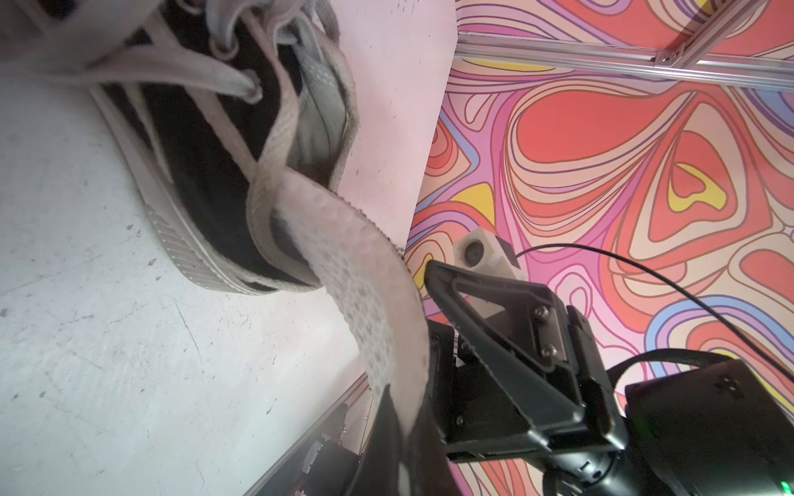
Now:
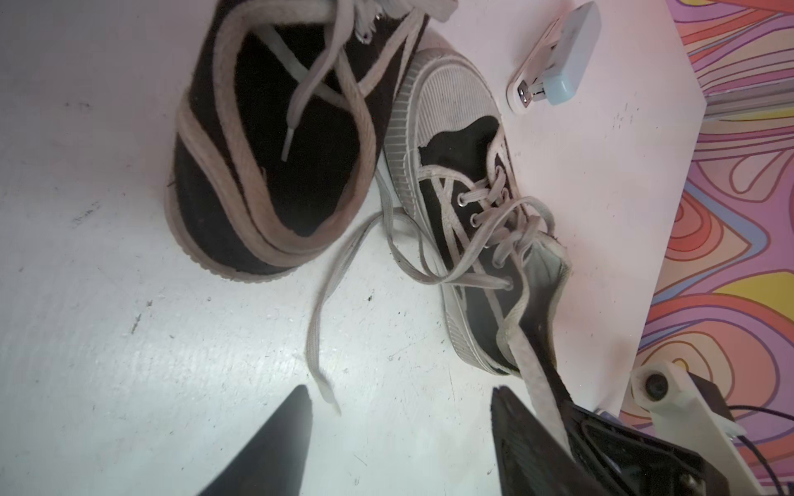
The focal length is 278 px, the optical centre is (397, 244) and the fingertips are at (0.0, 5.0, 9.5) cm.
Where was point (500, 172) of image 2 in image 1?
out of view
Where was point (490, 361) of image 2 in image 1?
[242, 273]
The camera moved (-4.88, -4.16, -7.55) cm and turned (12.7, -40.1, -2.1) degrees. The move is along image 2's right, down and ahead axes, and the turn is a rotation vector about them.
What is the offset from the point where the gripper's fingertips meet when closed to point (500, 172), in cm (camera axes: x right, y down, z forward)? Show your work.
In image 1: out of view, so can't triangulate
Depth: about 20.9 cm
Right of the camera: about 7.8 cm
Down from the camera: about -5.0 cm
From the fingertips = (right, down, depth) - fingertips = (7.8, -5.0, 20.9) - (0.0, 5.0, 9.5) = (7.8, -10.0, 11.4) cm
Is that point where the fingertips would close? no
